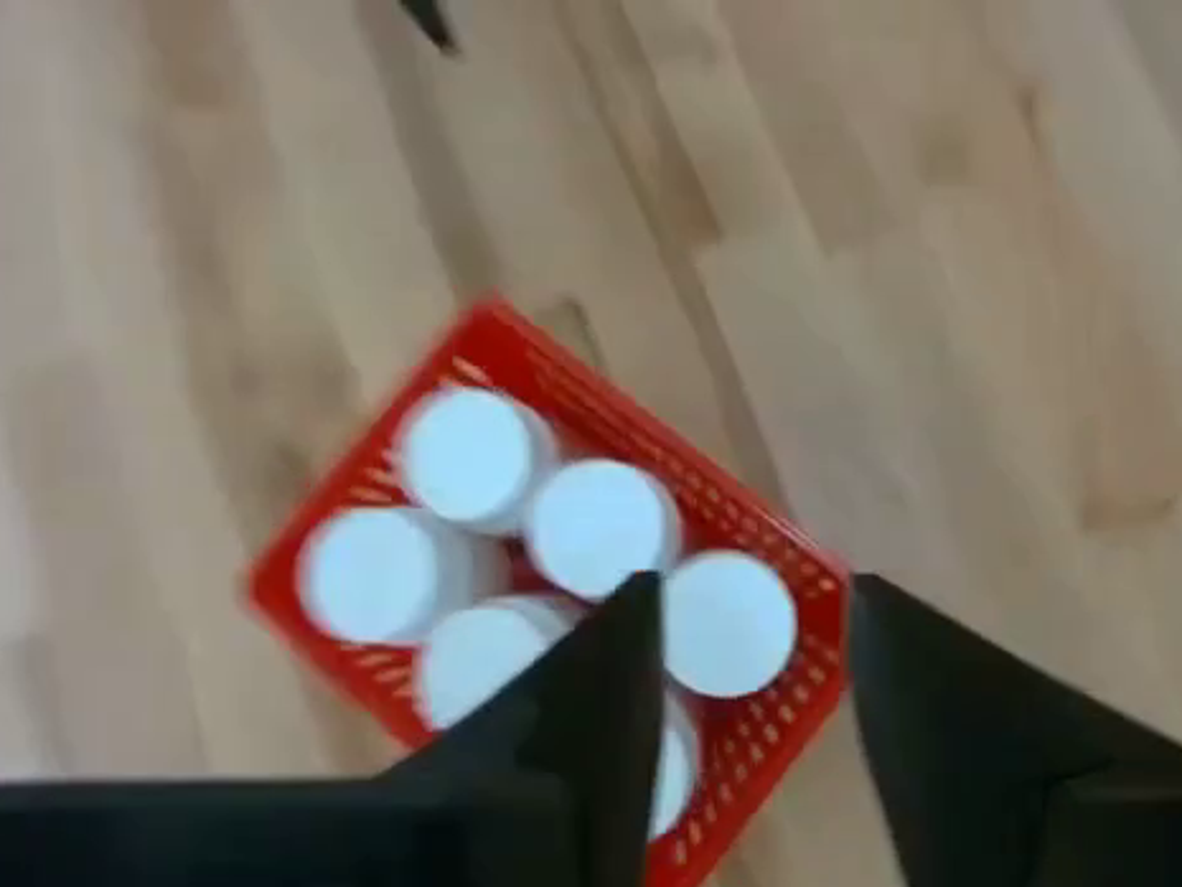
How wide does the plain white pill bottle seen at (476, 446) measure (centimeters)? 3.9 centimeters
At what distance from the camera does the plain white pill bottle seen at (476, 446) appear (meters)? 0.218 meters
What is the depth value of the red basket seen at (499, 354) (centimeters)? 24.8 centimeters
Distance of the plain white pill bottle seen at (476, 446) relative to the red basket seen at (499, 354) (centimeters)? 4.1 centimeters
